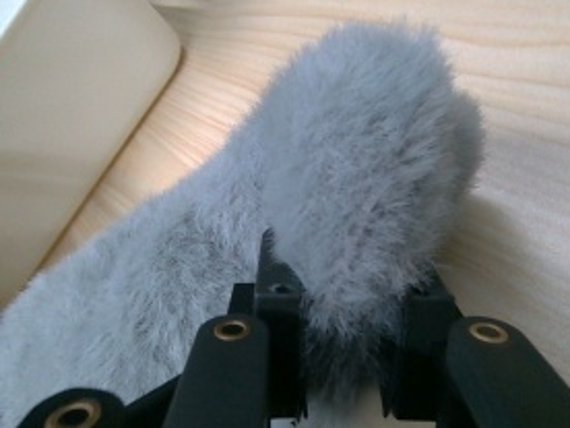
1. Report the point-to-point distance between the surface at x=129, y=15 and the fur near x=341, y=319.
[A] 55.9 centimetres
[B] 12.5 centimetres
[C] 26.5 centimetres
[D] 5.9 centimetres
C
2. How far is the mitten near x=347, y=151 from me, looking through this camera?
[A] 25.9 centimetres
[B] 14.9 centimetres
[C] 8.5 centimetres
C
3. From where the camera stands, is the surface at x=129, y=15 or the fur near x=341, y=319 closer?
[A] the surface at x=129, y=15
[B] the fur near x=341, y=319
B
